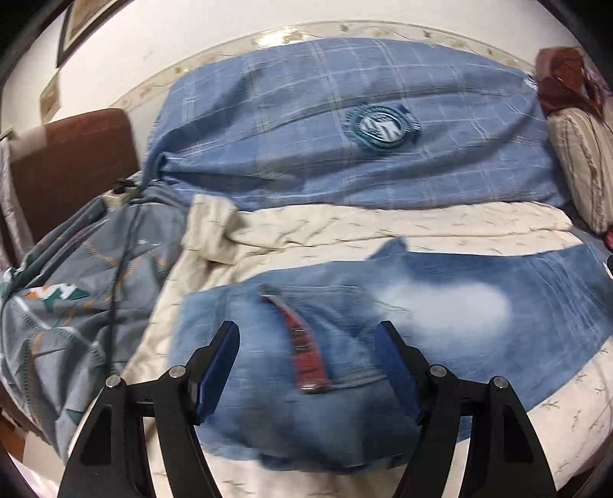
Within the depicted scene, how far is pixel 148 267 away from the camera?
0.904 ft

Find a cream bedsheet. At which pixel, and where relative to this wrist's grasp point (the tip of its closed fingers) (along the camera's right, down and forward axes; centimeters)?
(345, 230), offset (6.8, -9.1, 26.1)

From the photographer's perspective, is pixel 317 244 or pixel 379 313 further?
pixel 317 244

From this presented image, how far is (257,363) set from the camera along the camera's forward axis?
0.512ft

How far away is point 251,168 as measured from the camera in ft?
1.31

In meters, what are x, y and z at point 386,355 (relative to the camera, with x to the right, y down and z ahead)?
(0.036, 0.041, 0.095)

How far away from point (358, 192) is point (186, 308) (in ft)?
1.16

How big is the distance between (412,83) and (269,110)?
32.0 centimetres

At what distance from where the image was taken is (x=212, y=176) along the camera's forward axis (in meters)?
0.42

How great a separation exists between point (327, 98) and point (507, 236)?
0.43 meters

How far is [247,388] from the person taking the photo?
14.5 cm

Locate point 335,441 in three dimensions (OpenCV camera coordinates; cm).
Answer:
(1.7, 10.3, 10.7)

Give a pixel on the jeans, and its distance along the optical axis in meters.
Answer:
[441, 305], 0.205 meters

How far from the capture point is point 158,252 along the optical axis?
299 mm

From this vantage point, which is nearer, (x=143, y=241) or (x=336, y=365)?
(x=336, y=365)

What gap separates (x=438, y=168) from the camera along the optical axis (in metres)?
0.39

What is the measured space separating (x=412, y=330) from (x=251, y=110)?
49.9 centimetres

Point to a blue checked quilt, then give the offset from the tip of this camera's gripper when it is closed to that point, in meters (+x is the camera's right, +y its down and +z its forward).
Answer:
[306, 114], offset (0.002, -0.338, 0.281)

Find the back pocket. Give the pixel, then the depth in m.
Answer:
(329,344), 0.164 m

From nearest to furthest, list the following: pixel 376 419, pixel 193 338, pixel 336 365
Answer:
1. pixel 376 419
2. pixel 336 365
3. pixel 193 338

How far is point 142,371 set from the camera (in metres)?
0.18

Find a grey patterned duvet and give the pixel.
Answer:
[77,305]
